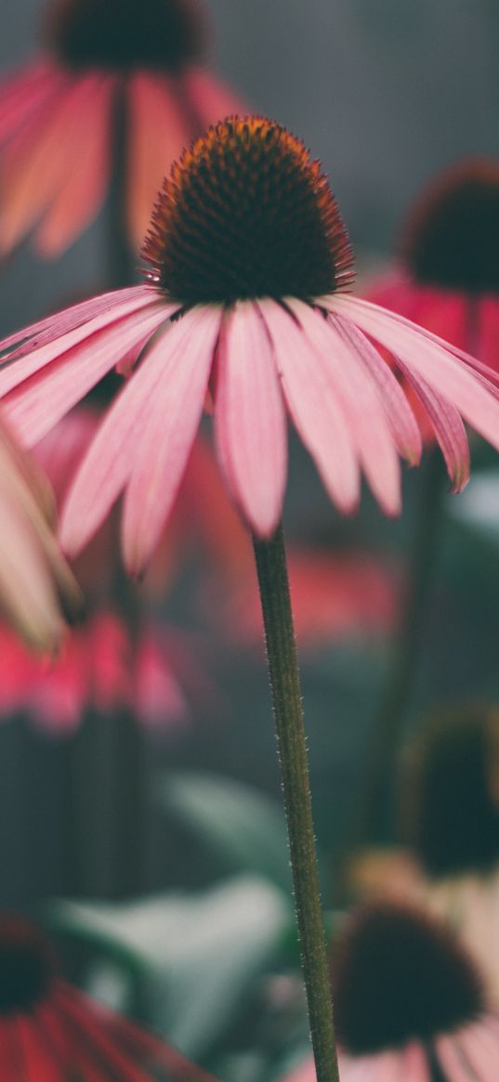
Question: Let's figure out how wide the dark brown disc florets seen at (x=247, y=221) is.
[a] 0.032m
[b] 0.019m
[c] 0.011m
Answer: [a]

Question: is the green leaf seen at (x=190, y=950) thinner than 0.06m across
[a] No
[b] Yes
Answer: [b]

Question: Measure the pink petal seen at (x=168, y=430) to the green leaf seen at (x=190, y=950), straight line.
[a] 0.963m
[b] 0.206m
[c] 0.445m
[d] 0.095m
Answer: [b]

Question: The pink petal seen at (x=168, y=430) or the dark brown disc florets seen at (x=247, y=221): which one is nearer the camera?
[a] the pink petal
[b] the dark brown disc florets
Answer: [a]

